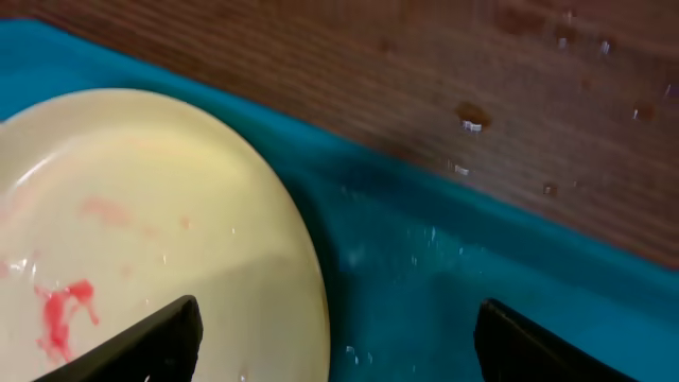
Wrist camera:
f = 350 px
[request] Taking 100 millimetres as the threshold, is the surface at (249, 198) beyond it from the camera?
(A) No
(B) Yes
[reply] (B)
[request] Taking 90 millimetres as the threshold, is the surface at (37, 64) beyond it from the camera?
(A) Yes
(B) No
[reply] (A)
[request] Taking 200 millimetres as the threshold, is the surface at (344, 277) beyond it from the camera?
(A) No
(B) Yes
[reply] (A)
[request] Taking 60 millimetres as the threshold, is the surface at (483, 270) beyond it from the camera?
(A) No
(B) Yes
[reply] (B)
